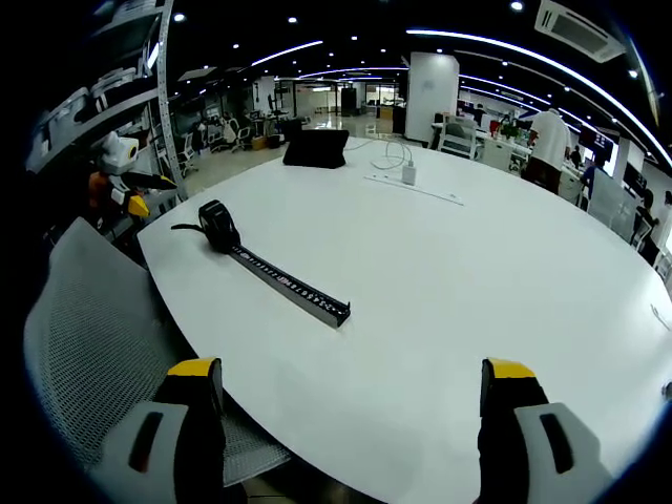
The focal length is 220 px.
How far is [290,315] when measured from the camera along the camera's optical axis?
0.863ft

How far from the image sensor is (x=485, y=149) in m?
2.328

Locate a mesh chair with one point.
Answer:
(105, 347)

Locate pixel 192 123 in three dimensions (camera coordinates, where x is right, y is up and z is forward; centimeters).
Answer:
(-369.6, 327.4, 372.7)

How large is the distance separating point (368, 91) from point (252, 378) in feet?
21.898

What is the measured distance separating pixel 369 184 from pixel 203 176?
3784mm

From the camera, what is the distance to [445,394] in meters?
0.180

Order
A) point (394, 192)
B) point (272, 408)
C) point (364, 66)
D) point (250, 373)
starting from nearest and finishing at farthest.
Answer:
point (272, 408), point (250, 373), point (394, 192), point (364, 66)

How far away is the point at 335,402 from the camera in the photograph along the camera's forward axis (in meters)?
0.183

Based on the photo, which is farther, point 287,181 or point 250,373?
point 287,181

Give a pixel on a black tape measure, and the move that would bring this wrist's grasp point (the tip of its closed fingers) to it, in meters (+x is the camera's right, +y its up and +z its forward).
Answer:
(215,223), offset (-0.223, 0.121, 0.204)

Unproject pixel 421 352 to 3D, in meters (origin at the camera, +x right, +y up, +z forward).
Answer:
(0.085, -0.104, 0.221)

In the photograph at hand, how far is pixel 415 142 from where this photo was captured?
5047 millimetres

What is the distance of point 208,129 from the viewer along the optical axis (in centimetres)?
406.8

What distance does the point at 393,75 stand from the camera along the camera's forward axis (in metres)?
4.402

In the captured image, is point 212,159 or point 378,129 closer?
point 212,159

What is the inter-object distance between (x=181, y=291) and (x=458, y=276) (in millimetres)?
439

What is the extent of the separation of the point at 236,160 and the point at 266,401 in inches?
176.45

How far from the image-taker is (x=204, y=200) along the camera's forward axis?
1.838 feet
